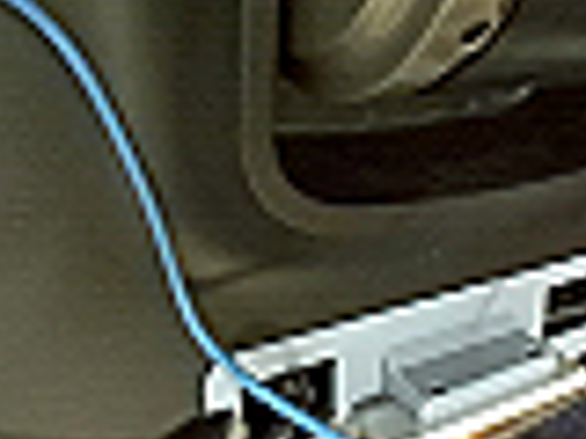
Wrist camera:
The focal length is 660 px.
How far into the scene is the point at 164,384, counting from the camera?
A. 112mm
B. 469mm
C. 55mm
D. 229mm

D

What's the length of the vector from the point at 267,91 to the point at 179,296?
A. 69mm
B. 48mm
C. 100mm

A

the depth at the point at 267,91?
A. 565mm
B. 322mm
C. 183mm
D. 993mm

C

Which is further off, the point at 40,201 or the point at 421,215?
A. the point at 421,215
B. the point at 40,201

A

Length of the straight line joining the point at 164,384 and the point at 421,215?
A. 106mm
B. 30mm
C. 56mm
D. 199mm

A

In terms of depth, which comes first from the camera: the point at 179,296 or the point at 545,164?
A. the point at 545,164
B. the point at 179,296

B

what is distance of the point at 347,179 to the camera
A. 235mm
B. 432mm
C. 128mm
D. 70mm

A

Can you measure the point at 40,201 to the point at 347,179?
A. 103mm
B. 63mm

A

